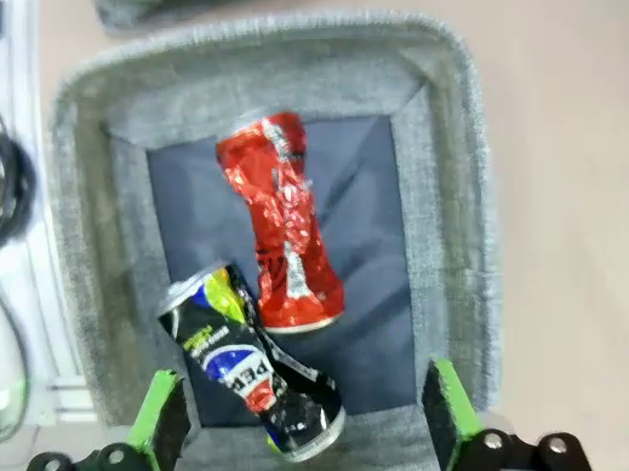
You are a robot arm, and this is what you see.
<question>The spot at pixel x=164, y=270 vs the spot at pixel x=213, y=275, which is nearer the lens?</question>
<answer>The spot at pixel x=213, y=275</answer>
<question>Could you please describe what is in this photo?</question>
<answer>Two crushed drink cans, one red and one mostly black with a Pepsi logo, lie in a grey fabric bin with a dark base. The green and black tips of a gripper reach in from the bottom edge, and the bin rests on a pale beige surface.</answer>
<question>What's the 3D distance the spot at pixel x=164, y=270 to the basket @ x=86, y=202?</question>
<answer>7.8 cm</answer>
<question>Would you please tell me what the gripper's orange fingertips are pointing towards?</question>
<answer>The fingertips are green, not orange.</answer>
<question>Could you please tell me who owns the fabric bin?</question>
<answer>I'm afraid the photo doesn't show who owns it.</answer>
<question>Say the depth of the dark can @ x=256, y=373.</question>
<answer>24.6 cm</answer>
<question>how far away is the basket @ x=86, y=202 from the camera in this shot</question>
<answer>22.5 cm</answer>
